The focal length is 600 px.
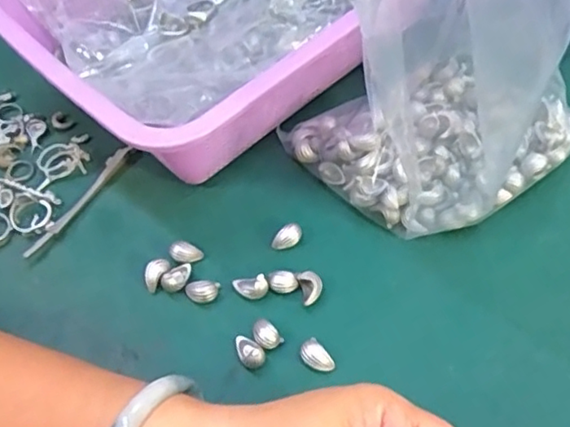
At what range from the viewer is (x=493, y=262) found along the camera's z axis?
0.35 meters

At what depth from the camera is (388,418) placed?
0.744 feet

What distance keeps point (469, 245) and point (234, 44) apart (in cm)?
20.0

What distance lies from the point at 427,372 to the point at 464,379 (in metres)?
0.02

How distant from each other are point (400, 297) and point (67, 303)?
0.639 ft

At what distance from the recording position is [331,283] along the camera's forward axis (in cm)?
35.0

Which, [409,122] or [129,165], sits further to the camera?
[129,165]

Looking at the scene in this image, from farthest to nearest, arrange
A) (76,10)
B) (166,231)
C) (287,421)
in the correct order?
1. (76,10)
2. (166,231)
3. (287,421)

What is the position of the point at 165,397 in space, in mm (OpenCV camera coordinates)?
(-50, 77, 249)

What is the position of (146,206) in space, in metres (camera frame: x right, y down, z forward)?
(-0.091, -0.005, 0.392)

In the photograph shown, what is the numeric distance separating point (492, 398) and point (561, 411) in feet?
0.11

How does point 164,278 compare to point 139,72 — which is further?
point 139,72

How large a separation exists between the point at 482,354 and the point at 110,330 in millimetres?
208

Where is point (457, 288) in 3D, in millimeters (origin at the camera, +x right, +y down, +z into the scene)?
(99, 43, 343)

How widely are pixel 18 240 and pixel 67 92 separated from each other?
10.5cm

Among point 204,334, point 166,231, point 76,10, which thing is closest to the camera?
point 204,334

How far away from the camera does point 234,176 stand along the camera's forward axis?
1.324 ft

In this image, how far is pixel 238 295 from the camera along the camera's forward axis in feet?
1.14

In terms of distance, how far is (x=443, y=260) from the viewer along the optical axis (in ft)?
1.16

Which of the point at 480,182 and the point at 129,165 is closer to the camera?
the point at 480,182

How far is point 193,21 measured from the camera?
43.6 cm

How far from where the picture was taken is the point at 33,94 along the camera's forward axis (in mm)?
450

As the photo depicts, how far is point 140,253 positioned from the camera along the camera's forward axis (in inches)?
14.50
